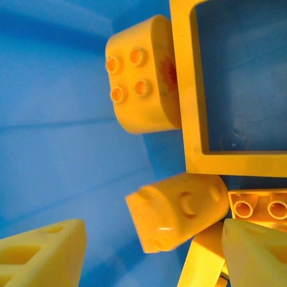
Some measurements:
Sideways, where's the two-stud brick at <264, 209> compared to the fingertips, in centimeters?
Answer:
From here, 5.5 cm right.
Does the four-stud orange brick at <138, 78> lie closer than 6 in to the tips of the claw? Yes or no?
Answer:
Yes
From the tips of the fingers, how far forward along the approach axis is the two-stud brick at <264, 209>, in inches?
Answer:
Approx. 0.9 in.
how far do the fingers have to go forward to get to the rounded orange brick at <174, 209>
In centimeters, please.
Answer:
Roughly 1.7 cm ahead of the tips.
